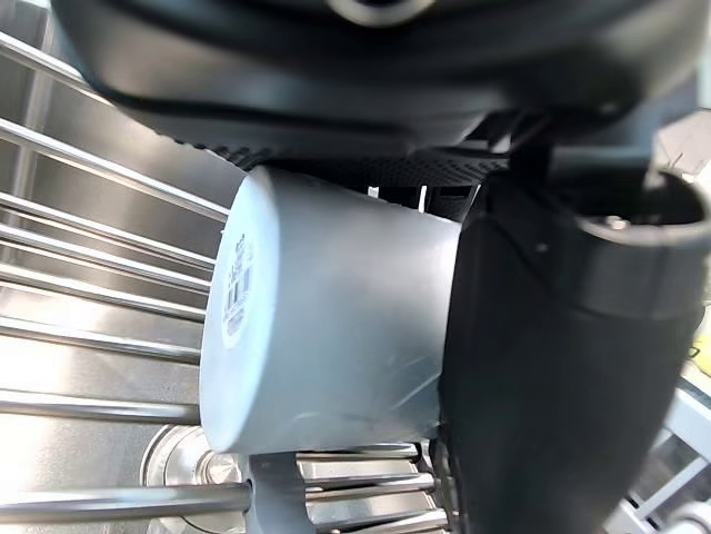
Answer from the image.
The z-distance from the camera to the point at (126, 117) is 22.3 cm.
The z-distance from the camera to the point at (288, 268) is 6.4 cm.
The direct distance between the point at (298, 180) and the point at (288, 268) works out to 2.1 cm.
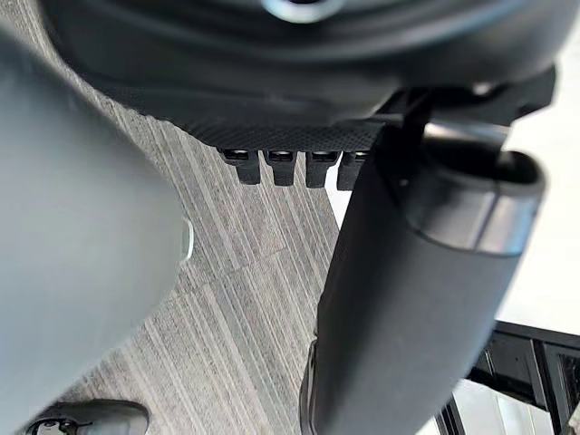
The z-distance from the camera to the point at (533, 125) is 30.0 cm.
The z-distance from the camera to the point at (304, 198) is 63.7 cm.
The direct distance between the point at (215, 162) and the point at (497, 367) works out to 62.4 cm.
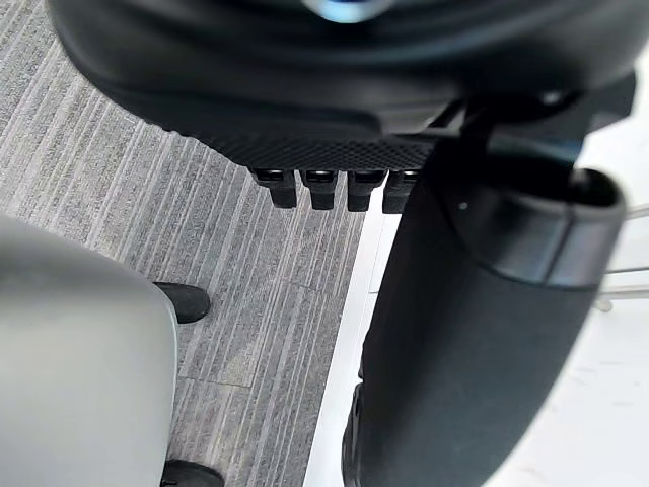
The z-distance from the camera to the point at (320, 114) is 5.2 cm.
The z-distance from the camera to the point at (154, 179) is 54.9 cm.
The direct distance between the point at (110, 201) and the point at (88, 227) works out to 5.5 cm.
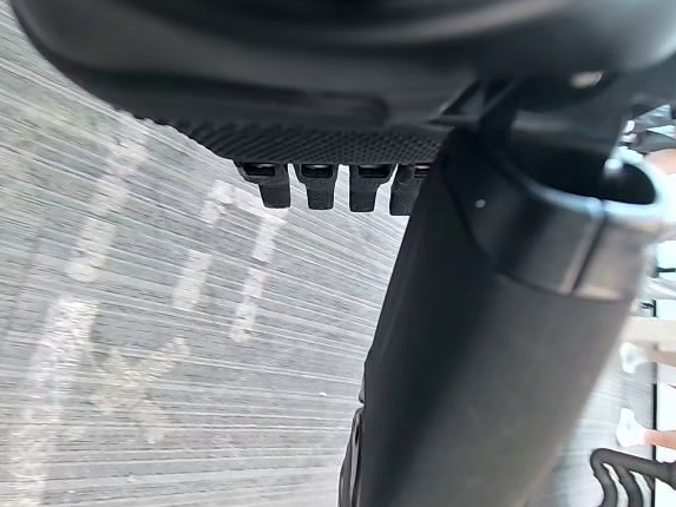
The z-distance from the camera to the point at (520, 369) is 4.8 cm.
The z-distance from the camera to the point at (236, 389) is 66.9 cm.
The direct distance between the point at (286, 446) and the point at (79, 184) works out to 60.7 cm.
